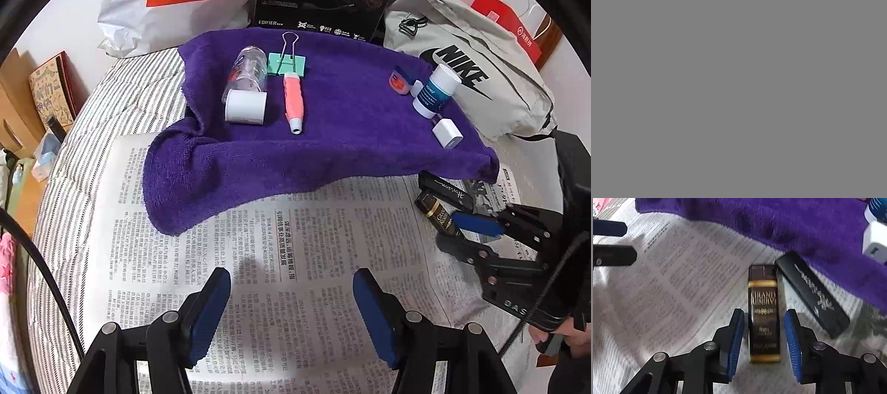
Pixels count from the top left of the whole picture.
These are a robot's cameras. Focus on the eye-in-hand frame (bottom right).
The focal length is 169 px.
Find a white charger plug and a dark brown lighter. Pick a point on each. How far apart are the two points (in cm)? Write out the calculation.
White charger plug: pixel (878, 242), depth ≈ 12.0 cm
Dark brown lighter: pixel (764, 312), depth ≈ 11.6 cm
Gap in the image plane ≈ 11.3 cm
Depth gap = 12.0 - 11.6 = 0.4 cm
Total distance = sqrt(gap in the image plane^2 + depth gap^2) = sqrt(11.3^2 + 0.4^2) = 11.3 cm
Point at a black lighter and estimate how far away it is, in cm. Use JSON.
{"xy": [811, 294], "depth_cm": 12.2}
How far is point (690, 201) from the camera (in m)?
0.154
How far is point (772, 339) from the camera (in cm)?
10.8
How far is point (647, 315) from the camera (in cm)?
12.2
